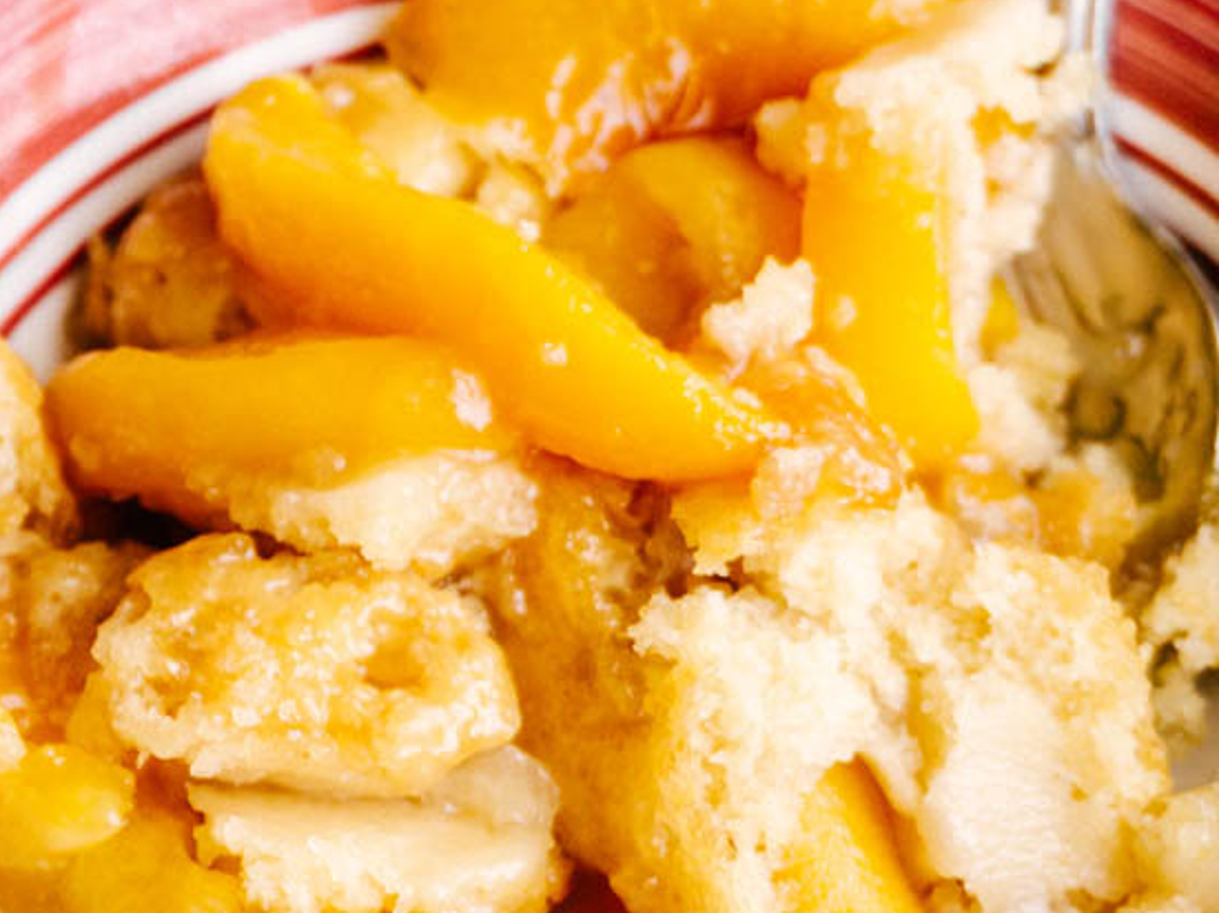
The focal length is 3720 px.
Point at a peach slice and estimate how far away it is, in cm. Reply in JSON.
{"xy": [464, 293], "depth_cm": 33.4}
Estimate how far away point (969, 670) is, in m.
0.333
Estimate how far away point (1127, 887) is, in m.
0.329
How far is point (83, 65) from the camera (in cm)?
36.7
